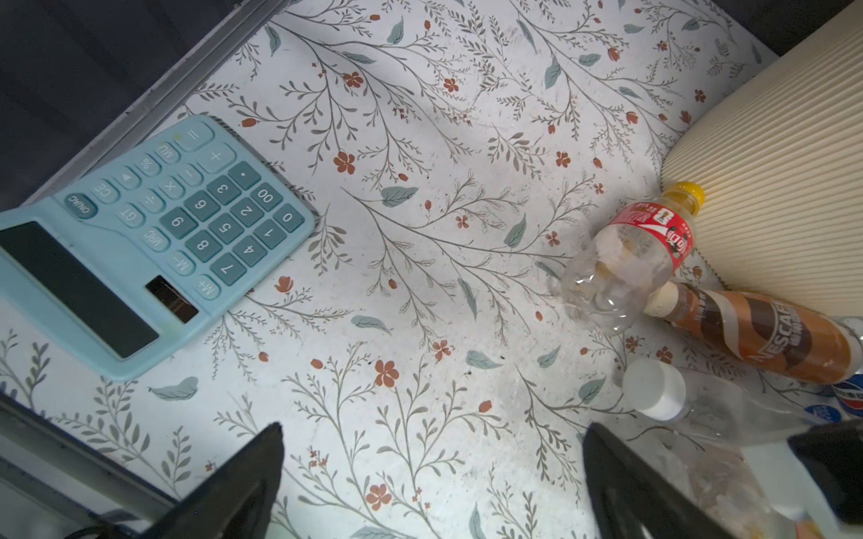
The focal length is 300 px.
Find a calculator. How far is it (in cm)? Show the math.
Pixel: (130, 257)
Edge pixels: (86, 174), (217, 319)
Size in the image = √((217 − 86)² + (319 − 174)²) = 195 px
True size ≈ 12.1 cm
Distance = focal length × true size ÷ size in the image = 300 × 12.1 ÷ 195 = 18.6 cm
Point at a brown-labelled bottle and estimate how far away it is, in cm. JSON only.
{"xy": [786, 339], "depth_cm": 24.0}
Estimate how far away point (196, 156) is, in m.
0.21
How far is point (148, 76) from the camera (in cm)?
27.2
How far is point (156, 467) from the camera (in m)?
0.19
